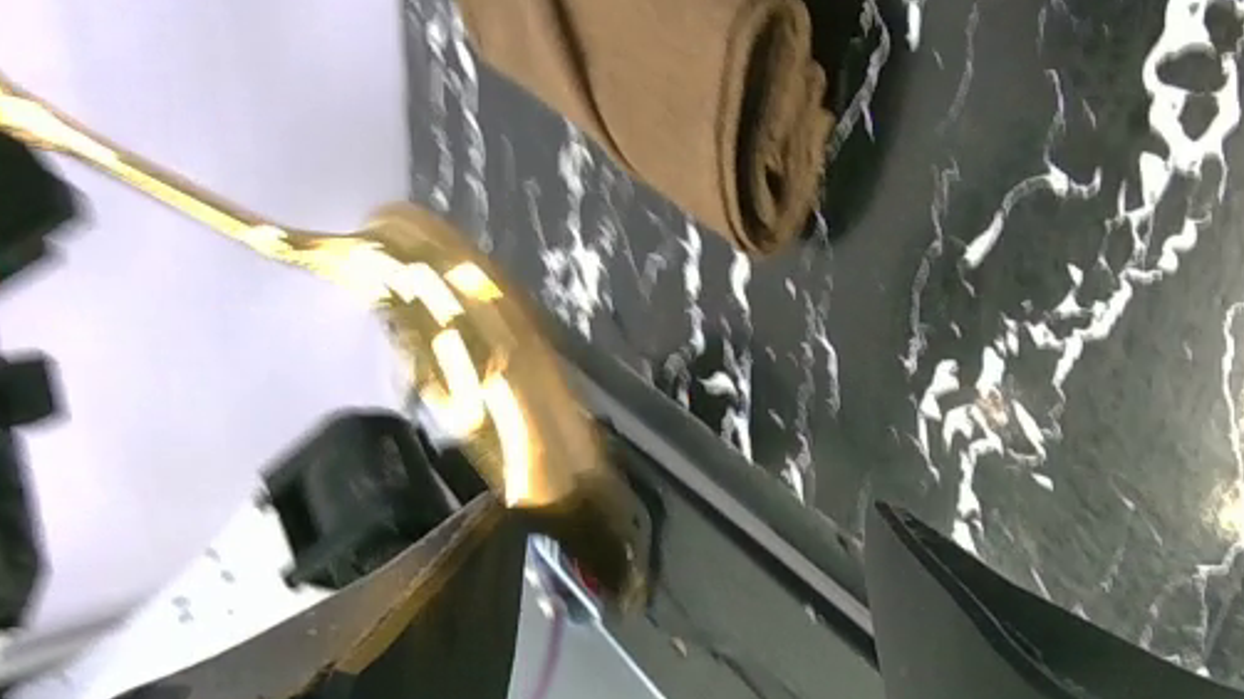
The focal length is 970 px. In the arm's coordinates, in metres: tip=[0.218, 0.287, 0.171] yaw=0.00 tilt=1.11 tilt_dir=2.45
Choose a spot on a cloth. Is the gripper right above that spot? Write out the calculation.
Cloth: at (672, 53)
Going straight down, the gripper lands at: (1236, 382)
Gap right in the picture ≈ -0.188 m
Gap up in the picture ≈ 0.086 m
Picture right, in the arm's axes = (cos(yaw), sin(yaw)) = (cos(0.00), sin(0.00)) = (1.000, 0.000)
Picture up, in the arm's axes = (-sin(yaw), cos(yaw)) = (0.000, 1.000)
Move = gap right · picture right + gap up · picture up = -0.188 · (1.000, 0.000) + 0.086 · (0.000, 1.000) = (-0.188, 0.086) m
New position = tip + move = (0.218, 0.287) + (-0.188, 0.086) = (0.030, 0.373) m
Distance to move = √((-0.188)² + 0.086²) = 0.207 m
Lined up (within 0.02 m)? 0.207 ≥ 0.02, so no
